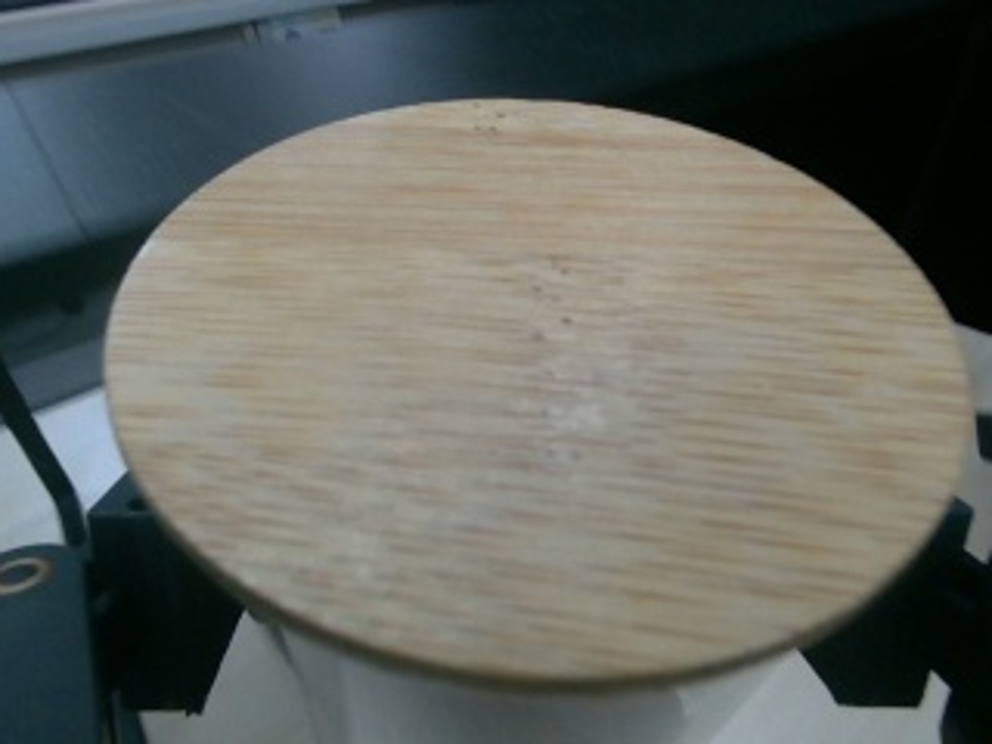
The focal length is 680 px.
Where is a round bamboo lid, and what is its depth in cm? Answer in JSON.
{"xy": [537, 385], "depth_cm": 7.0}
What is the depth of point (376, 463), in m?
0.063
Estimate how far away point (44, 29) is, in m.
1.313
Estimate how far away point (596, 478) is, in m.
0.062
